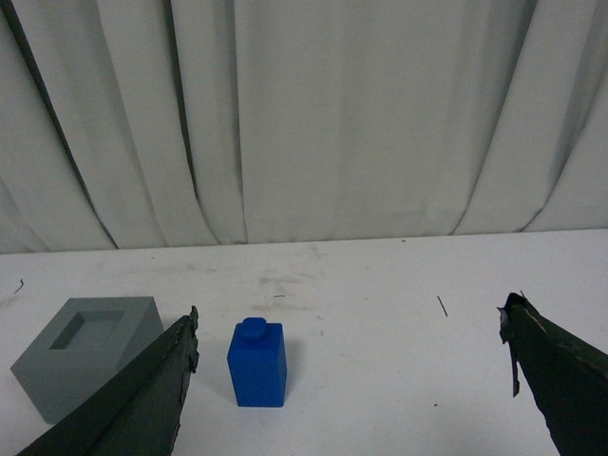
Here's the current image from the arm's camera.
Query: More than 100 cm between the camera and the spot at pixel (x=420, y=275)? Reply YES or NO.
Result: NO.
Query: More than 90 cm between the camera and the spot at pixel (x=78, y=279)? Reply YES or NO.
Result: NO.
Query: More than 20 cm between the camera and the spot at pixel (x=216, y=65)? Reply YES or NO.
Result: YES.
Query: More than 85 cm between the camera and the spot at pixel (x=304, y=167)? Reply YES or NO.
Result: NO.
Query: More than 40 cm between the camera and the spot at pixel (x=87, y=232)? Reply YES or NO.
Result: YES.
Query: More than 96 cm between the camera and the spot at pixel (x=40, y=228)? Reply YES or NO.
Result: NO.
